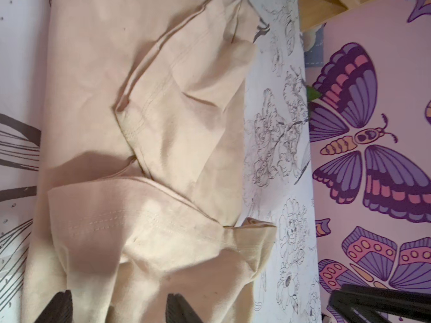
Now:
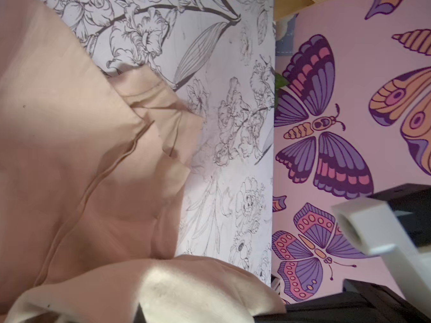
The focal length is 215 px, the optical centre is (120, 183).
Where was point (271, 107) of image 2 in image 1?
[305, 121]
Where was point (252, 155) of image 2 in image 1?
[291, 173]
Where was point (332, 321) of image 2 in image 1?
moved
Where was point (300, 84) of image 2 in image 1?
[335, 95]
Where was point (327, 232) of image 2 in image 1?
[388, 261]
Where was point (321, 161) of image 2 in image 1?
[371, 179]
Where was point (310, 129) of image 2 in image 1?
[352, 143]
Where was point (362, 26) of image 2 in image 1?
[405, 30]
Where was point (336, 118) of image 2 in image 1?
[384, 129]
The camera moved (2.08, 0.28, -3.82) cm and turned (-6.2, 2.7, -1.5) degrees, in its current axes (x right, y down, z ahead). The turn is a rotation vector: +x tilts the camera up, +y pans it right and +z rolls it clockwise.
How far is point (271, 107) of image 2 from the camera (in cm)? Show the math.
Match in image 1: (305, 121)
Lens distortion: small, but non-square pixels can throw off triangulation
Depth by eye ~ 44.9 cm
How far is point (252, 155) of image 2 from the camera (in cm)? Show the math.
Match in image 1: (291, 173)
Lens distortion: small
Without the rotation = (291, 173) rotated by (6.2, -2.7, 1.5) degrees = (277, 155)
Shift in x = 277 - 252 = 25 px
Pixels from centre = 277 - 120 = 157 px
Depth = (focal length * move right - pixels from centre * move ahead) / shift = (215 * 2.08 - 157 * (-3.82)) / 25 = (447.2 - (-599.74)) / 25 = 1046.94 / 25 = 41.9 cm
